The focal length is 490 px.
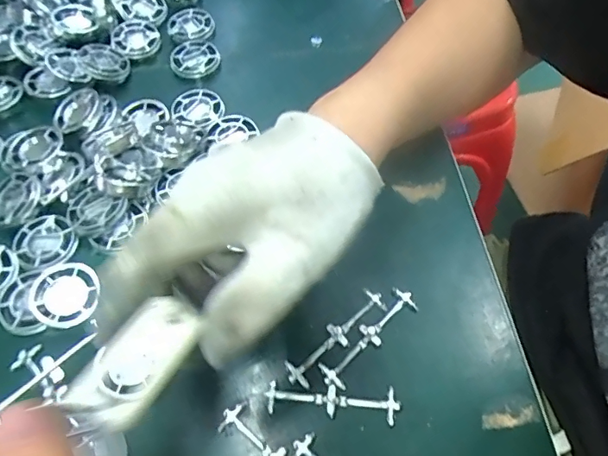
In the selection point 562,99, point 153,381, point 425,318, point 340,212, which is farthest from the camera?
point 562,99

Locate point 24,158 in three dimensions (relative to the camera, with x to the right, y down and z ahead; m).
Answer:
(-0.196, -0.049, 0.346)

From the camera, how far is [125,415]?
18.0cm

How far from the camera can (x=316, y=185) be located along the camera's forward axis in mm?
212

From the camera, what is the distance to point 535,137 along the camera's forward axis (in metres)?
0.999

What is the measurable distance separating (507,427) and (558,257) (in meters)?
0.209

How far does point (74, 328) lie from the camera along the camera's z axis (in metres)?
0.281

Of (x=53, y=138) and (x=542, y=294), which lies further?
(x=542, y=294)

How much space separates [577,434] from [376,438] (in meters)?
0.200

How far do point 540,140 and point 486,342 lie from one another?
2.768 ft

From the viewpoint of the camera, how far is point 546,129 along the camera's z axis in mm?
1000

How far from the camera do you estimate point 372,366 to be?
276 mm

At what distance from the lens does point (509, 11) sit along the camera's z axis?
344mm

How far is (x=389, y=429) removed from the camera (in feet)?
0.848

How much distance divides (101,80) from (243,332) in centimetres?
28.4

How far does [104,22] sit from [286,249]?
33.0cm

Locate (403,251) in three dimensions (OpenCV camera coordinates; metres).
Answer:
(0.064, 0.015, 0.315)

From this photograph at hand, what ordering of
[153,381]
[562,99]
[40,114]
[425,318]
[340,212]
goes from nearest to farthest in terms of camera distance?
[153,381] < [340,212] < [425,318] < [40,114] < [562,99]

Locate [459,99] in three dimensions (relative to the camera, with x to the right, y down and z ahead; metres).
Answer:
(0.102, -0.084, 0.325)

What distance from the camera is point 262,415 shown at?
264mm

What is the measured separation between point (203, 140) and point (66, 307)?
0.140m

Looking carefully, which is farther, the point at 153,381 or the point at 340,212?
the point at 340,212

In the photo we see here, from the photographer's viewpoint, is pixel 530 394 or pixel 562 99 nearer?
pixel 530 394
